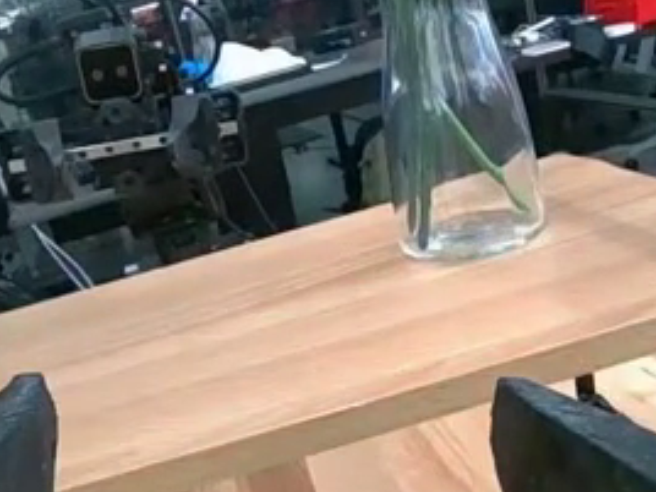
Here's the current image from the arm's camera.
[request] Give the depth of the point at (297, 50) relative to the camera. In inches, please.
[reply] 64 inches
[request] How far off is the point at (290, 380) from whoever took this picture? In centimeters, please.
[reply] 25 centimeters
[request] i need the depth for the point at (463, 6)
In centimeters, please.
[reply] 30 centimeters
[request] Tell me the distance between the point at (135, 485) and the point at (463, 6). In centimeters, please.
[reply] 20 centimeters
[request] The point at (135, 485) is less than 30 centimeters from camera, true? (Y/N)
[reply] Y
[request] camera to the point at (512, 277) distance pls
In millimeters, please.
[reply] 292 millimeters
